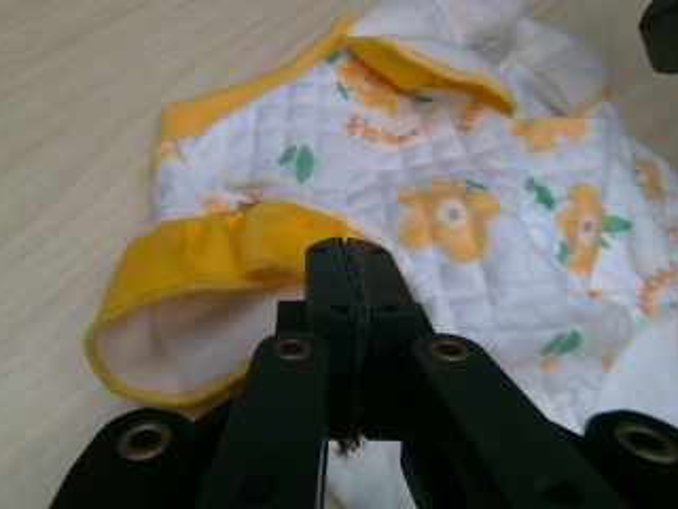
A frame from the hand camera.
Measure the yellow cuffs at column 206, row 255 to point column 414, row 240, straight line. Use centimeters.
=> ~5.8cm
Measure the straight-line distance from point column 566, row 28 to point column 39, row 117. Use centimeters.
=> ~25.7cm
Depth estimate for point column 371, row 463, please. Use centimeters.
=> ~11.9cm
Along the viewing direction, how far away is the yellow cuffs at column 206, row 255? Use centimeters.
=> ~11.7cm
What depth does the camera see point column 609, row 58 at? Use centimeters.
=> ~24.4cm
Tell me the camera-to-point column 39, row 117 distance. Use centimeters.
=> ~17.0cm
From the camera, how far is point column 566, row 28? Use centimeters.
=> ~24.9cm
